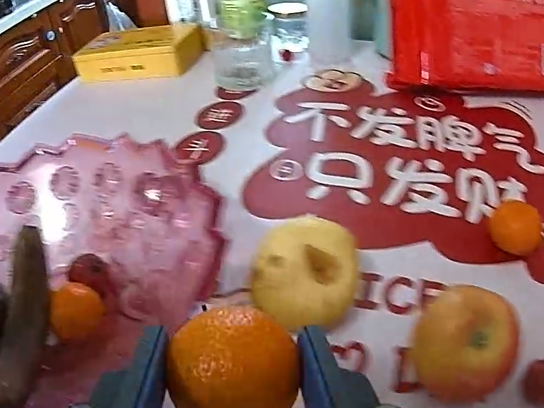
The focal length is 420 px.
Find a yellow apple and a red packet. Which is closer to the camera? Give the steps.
Yellow apple: pixel (307, 273), depth ≈ 23.1 cm
Red packet: pixel (481, 28), depth ≈ 38.7 cm
Comparison: 23.1 < 38.7
Closer to the camera: yellow apple
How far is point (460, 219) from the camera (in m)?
0.31
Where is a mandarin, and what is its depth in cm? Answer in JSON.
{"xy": [514, 225], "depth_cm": 26.0}
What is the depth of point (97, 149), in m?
0.33
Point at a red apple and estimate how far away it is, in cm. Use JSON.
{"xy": [468, 345], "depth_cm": 18.5}
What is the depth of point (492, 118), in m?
0.41
